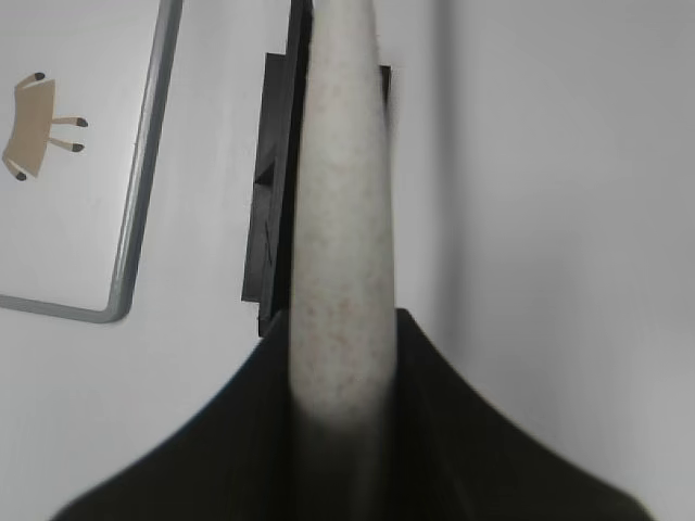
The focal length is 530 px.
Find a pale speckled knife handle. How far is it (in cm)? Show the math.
Pixel: (343, 308)
Endpoints: (293, 259), (392, 259)
Size in the image = 392 - 293 = 99 px
True size: about 1.8 cm
Distance from the camera = focal length * true size / size in the image = 530 * 1.8 / 99 = 9.6 cm
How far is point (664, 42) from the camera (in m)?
0.347
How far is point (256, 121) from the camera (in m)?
0.343
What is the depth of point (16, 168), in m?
0.335
